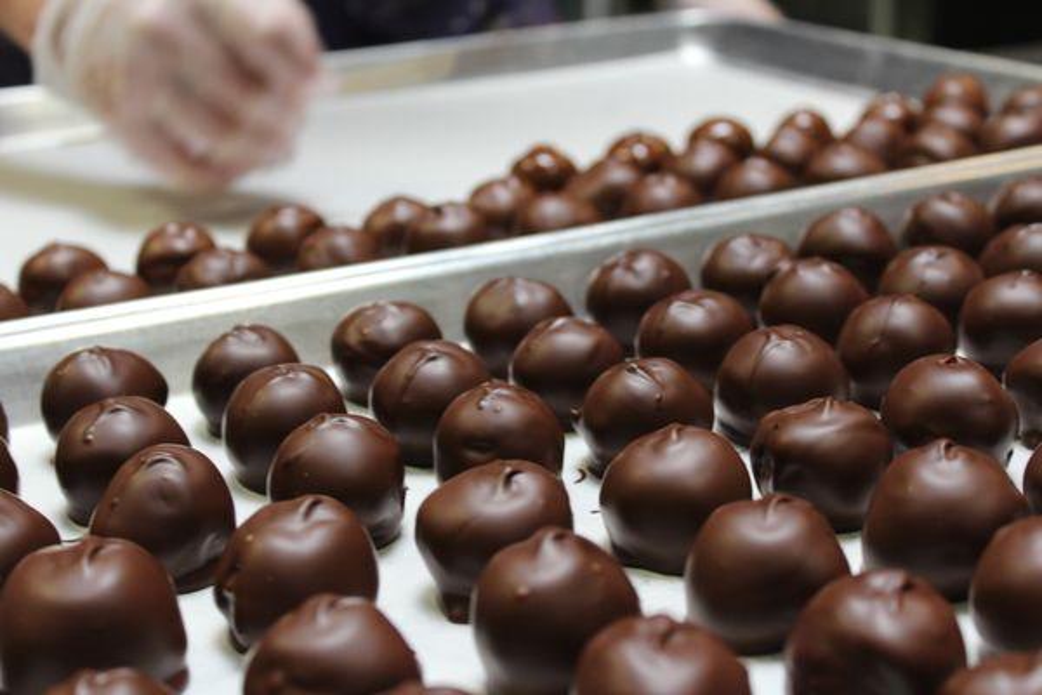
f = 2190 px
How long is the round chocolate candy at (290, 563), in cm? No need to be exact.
Somewhere around 3 cm.
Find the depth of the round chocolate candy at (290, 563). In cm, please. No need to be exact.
It's roughly 40 cm from the lens.
